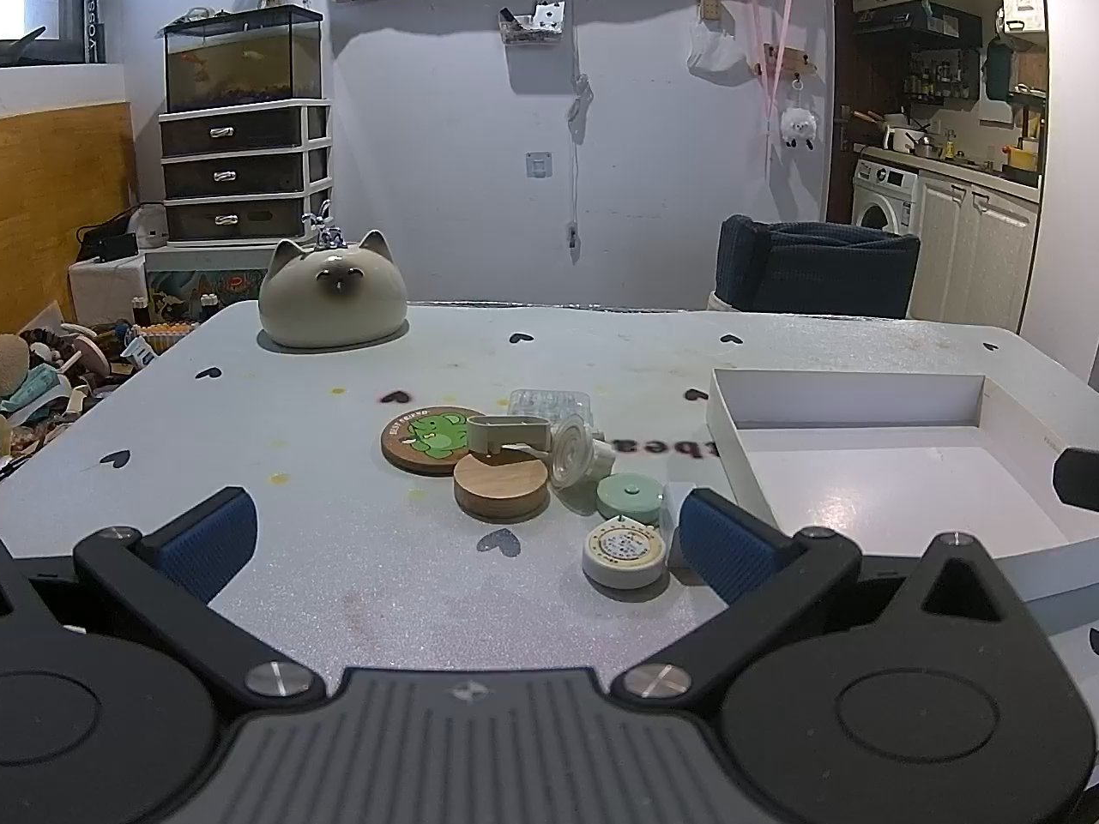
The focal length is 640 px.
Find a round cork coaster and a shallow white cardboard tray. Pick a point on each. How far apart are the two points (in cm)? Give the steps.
Round cork coaster: at (510, 487), depth ≈ 42.9 cm
Shallow white cardboard tray: at (890, 460), depth ≈ 45.1 cm
Difference in the image plane ≈ 32.9 cm
Depth difference = 45.1 − 42.9 = 2.2 cm
Total distance = √(difference in the image plane² + depth difference²) = √(32.9² + 2.2²) = 33.0 cm
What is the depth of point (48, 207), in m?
1.13
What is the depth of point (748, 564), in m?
0.11
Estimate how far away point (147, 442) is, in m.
0.51
